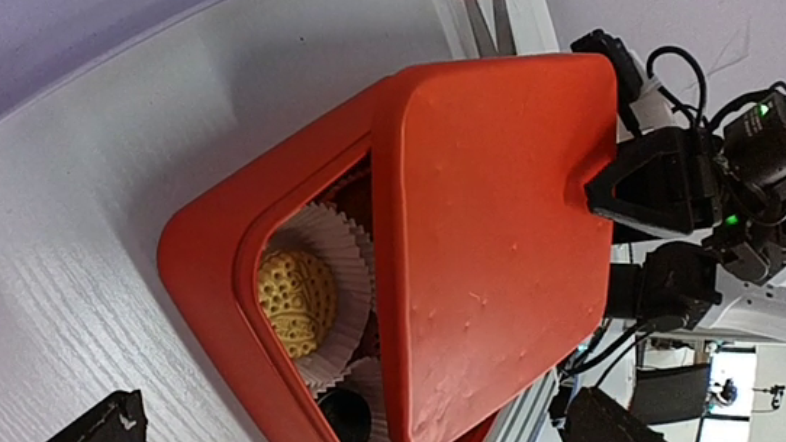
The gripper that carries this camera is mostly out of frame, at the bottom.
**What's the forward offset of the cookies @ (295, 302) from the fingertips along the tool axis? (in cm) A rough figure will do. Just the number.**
10

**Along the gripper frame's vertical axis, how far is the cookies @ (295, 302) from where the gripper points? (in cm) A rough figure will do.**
down 5

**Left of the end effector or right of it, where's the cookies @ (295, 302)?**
left

